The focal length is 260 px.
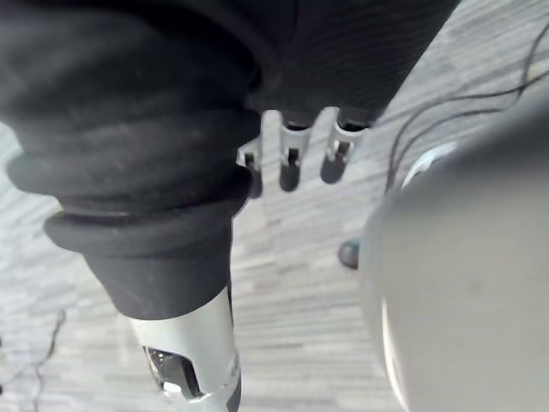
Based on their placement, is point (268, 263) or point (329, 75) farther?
point (268, 263)

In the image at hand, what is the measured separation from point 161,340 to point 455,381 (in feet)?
0.424

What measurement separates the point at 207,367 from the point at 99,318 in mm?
1159

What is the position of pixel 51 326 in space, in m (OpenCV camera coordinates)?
(-0.962, 0.491, 1.138)

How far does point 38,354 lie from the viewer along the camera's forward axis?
1.168 metres

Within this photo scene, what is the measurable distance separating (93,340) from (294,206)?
37.50 inches

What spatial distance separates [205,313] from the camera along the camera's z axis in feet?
0.222

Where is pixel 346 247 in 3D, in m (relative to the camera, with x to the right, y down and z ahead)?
(0.177, 0.072, 0.588)

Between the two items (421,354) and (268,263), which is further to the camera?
(268,263)

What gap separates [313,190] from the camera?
0.645 meters

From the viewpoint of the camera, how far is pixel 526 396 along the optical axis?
0.316ft

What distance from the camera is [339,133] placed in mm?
151

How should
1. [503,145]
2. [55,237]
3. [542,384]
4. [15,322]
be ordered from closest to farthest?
[55,237], [542,384], [503,145], [15,322]

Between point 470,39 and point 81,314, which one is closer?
point 470,39

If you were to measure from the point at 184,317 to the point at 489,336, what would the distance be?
0.123 meters

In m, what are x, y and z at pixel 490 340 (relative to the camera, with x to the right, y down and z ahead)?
(0.092, 0.052, 0.107)

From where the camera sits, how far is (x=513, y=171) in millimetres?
109

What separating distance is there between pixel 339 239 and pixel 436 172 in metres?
0.480

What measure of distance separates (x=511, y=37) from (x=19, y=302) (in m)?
2.074

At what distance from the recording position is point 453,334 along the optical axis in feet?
0.385

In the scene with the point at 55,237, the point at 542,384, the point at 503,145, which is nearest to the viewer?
the point at 55,237

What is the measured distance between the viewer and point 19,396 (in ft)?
4.026

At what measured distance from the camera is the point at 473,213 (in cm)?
11.5
